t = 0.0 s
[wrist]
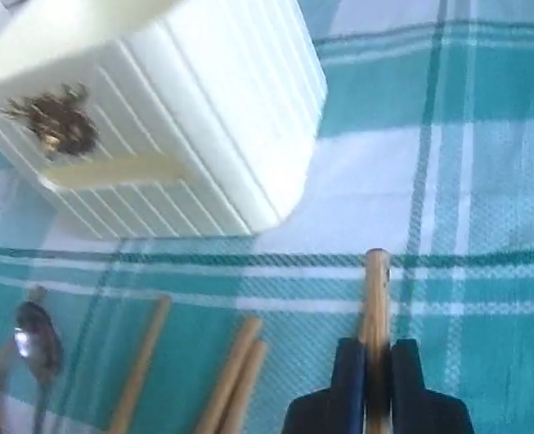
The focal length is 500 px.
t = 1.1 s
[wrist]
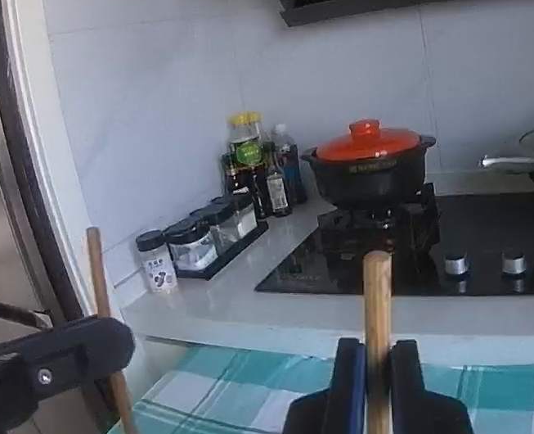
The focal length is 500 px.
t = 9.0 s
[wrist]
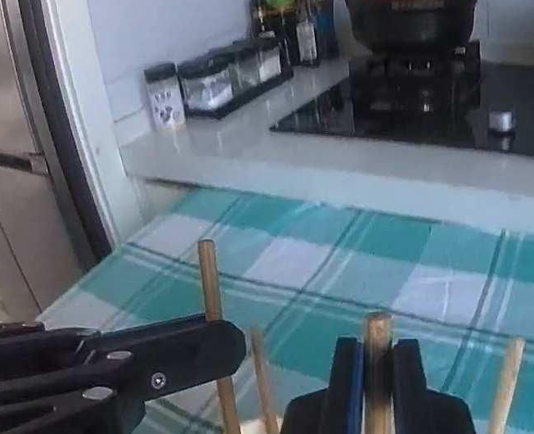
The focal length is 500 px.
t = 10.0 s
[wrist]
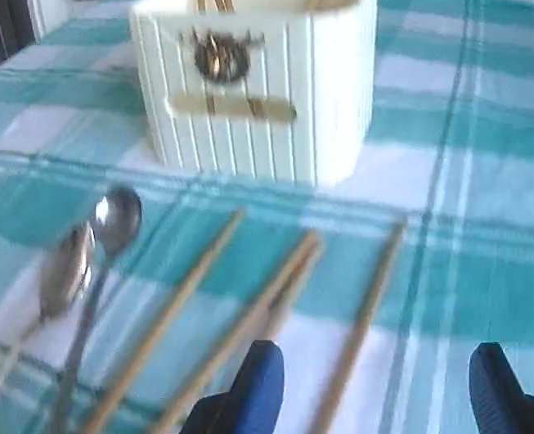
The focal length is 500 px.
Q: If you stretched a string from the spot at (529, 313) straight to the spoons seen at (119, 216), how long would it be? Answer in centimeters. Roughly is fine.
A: About 26 centimetres apart.
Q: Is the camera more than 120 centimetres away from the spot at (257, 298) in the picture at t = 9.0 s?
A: No.
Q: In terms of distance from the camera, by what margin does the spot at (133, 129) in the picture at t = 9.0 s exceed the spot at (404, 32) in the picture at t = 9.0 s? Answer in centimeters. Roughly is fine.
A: by 14 centimetres
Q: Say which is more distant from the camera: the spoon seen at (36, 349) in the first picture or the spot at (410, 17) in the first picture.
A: The spot at (410, 17) in the first picture is more distant.
